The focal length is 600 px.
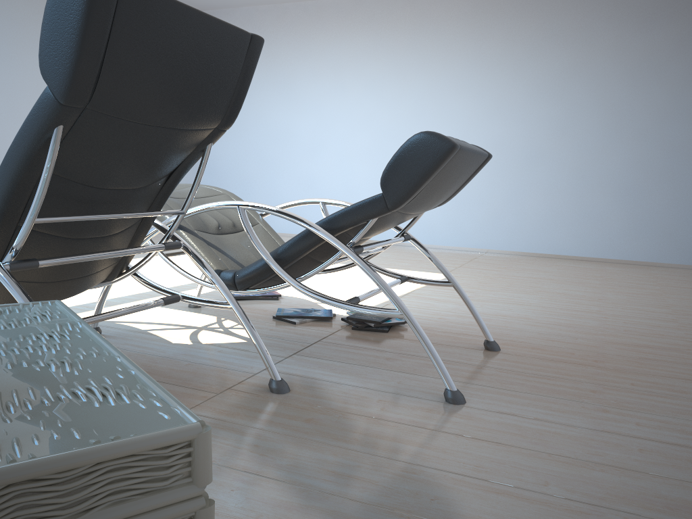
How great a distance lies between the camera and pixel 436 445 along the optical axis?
1776 millimetres

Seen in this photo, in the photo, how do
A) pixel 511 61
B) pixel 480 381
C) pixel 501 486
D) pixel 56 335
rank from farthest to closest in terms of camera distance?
pixel 511 61, pixel 480 381, pixel 501 486, pixel 56 335

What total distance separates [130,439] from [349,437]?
51.0 inches

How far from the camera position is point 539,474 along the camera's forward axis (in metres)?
1.62

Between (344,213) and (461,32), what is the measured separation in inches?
205

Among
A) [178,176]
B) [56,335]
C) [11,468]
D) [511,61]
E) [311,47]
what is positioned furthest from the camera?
[311,47]

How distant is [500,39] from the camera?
258 inches

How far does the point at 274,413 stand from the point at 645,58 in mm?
5778

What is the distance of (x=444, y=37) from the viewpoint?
6792mm

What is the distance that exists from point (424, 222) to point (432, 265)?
1.59 metres

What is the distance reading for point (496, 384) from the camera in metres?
2.34

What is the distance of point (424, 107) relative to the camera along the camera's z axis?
6.97 metres

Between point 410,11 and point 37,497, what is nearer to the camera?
point 37,497

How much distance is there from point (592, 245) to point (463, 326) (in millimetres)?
3744

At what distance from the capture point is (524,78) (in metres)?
6.50

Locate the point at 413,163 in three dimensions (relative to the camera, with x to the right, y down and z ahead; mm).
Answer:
(240, -339, 2122)

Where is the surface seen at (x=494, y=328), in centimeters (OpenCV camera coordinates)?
(80, 38, 325)

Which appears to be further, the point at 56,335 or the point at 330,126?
the point at 330,126

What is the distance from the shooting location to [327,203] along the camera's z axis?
308 cm

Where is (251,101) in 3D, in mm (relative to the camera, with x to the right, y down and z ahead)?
(-1238, -2073, 7872)

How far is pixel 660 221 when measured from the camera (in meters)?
6.13

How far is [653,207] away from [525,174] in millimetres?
1328

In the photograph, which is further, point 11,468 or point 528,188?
point 528,188
